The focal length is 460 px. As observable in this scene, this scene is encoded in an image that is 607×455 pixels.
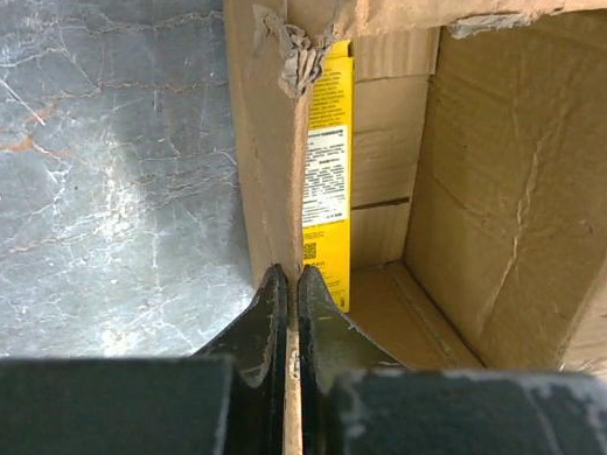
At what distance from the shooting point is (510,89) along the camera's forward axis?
0.201 meters

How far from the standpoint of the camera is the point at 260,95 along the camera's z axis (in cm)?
13.7

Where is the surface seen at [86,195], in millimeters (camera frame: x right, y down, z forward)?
(-105, -16, 219)

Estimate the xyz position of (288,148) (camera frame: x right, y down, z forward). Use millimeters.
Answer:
(-4, -20, 116)

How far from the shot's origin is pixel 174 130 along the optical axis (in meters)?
0.228

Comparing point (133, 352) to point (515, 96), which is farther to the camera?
point (133, 352)

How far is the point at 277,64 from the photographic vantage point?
112 mm

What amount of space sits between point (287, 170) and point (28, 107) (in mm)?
135

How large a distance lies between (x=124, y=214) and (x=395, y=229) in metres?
0.170

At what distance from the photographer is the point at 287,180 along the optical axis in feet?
0.398

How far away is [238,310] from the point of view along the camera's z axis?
1.019ft

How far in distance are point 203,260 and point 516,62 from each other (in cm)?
19.4

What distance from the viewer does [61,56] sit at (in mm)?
186

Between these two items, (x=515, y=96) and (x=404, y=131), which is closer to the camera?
(x=515, y=96)

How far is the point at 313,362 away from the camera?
77 mm

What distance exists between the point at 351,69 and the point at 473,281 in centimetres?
13.4

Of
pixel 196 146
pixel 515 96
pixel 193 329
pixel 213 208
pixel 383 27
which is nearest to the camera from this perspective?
pixel 383 27
